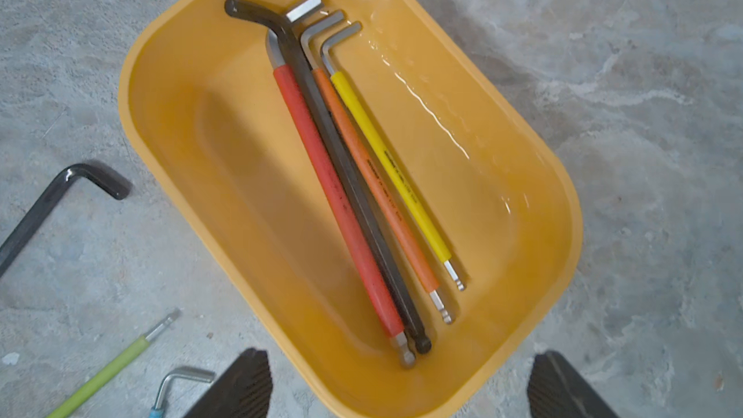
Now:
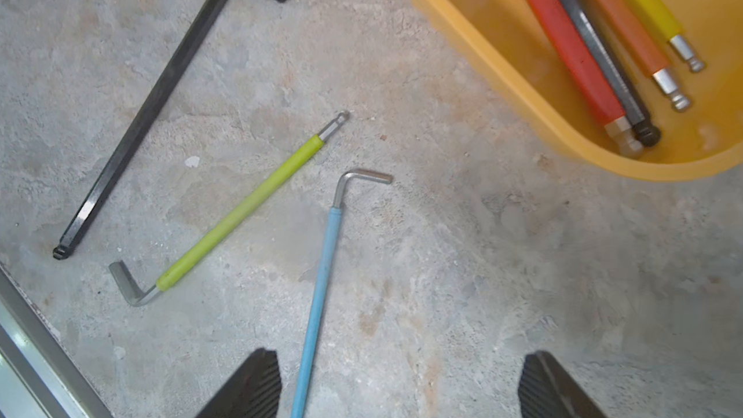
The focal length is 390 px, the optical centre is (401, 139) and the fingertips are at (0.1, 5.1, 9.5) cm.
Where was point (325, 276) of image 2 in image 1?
out of view
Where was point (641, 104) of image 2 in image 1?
[417, 320]
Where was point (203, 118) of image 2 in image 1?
[28, 312]
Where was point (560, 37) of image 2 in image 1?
[359, 262]
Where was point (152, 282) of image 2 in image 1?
out of view
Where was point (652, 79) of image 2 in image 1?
[429, 295]
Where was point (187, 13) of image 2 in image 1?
[22, 201]
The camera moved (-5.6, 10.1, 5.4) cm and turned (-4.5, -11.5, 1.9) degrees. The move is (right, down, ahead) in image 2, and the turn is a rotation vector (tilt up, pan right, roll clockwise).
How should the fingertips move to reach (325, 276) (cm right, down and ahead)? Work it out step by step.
Match in image 1: out of view, so can't triangulate
Depth by eye ≈ 21.5 cm
Right of the camera ≈ -4.2 cm
Down from the camera ≈ 7.0 cm
Offset = (right, down, depth) − fingertips = (-4.2, 7.0, 21.5) − (0.1, 5.1, 9.5) = (-4.3, 1.9, 12.0) cm
Between the fingers? no
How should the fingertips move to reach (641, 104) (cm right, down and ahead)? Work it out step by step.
Match in image 1: (417, 320)
Lens distortion: small, but non-square pixels can throw off triangulation
Depth by eye ≈ 19.0 cm
Right of the camera = (x − centre x) × depth ÷ focal length = (641 − 401) × 19.0 ÷ 390 = 11.7 cm
Down from the camera = (y − centre y) × depth ÷ focal length = (104 − 139) × 19.0 ÷ 390 = -1.7 cm
Offset = (right, down, depth) − fingertips = (11.7, -1.7, 19.0) − (0.1, 5.1, 9.5) = (11.6, -6.8, 9.5) cm
Between the fingers? no
